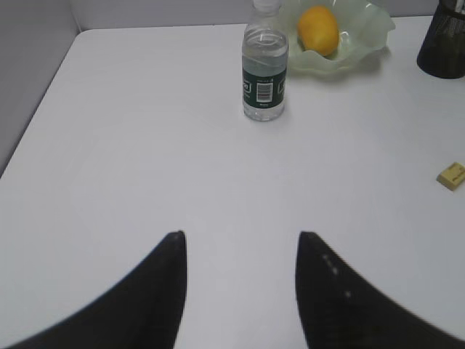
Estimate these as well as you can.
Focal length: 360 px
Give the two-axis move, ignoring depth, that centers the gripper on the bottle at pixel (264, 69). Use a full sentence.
To face the bottle at pixel (264, 69) head-on, the hand should translate 3.6 centimeters right and 1.9 centimeters up.

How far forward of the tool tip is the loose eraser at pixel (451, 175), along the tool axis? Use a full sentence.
The along-axis distance from the fingertips to the loose eraser at pixel (451, 175) works out to 28.2 centimeters.

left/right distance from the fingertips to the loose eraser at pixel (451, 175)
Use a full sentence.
Measured left/right from the fingertips, the loose eraser at pixel (451, 175) sits 24.8 centimeters right.

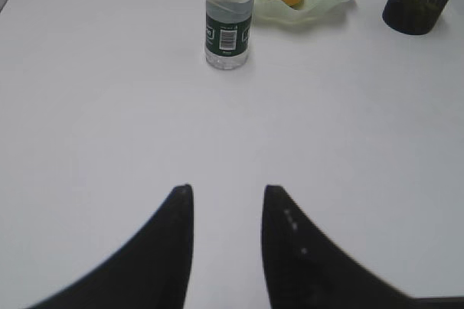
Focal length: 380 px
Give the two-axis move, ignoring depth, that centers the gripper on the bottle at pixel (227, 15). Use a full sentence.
To face the bottle at pixel (227, 15) head-on, the hand should translate 0.6 centimeters right and 1.8 centimeters up.

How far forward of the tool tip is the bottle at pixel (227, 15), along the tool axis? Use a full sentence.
The along-axis distance from the fingertips to the bottle at pixel (227, 15) works out to 35.7 centimeters.

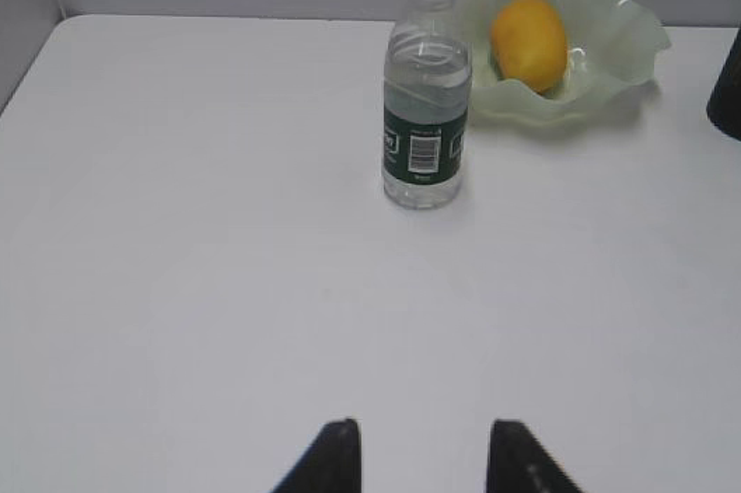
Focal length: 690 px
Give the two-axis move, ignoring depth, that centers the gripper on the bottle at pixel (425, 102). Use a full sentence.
To face the bottle at pixel (425, 102) head-on, the hand should translate 0.7 centimeters right and 2.2 centimeters up.

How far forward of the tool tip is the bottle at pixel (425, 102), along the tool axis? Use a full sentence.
The along-axis distance from the fingertips to the bottle at pixel (425, 102) works out to 35.6 centimeters.

